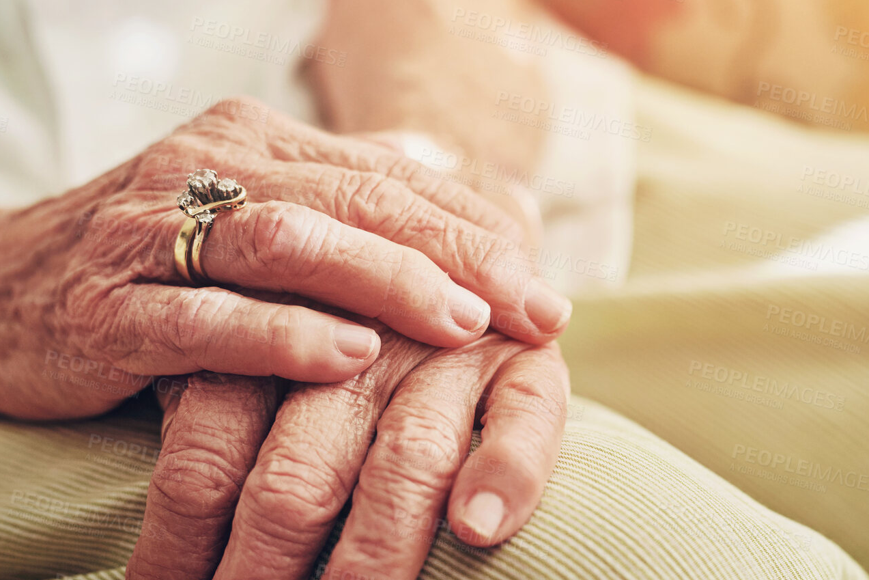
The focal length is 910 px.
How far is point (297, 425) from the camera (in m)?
0.18
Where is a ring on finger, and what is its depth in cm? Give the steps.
Position in the image: (201, 218)
Edges: (183, 279), (214, 171)
Apparent size = √((214 − 183)² + (279 − 171)²) = 112 px
Physical size ≈ 2.4 cm
Depth = focal length × physical size ÷ apparent size = 910 × 2.4 ÷ 112 = 19.5 cm
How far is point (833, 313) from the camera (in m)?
0.23
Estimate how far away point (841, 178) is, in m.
0.28
